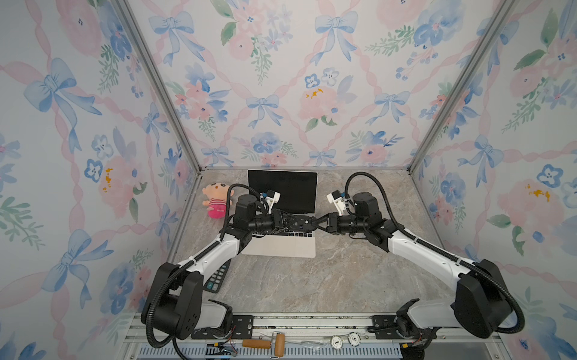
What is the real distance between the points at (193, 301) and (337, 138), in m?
0.933
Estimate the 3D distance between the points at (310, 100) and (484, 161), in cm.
69.1
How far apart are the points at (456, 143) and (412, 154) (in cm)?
26.2
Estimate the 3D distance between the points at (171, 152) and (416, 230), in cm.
115.5
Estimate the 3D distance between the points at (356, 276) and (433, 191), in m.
0.589
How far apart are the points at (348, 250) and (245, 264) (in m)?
0.424
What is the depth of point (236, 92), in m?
0.943
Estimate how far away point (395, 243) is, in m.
0.573
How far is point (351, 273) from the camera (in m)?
0.874
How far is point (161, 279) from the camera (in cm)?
43.9
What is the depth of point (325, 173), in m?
1.207
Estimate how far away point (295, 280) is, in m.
0.859
